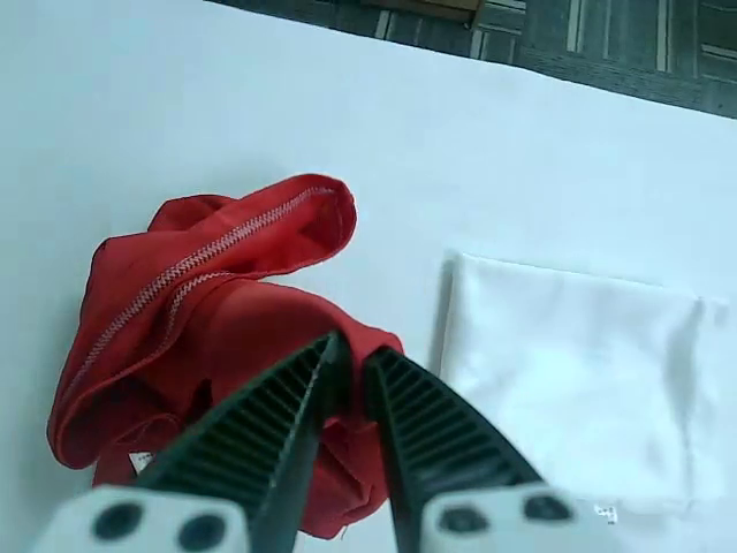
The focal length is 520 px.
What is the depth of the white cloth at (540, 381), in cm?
33.0
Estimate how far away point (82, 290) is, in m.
0.33
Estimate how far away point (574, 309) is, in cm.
34.6
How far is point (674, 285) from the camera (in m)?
0.36
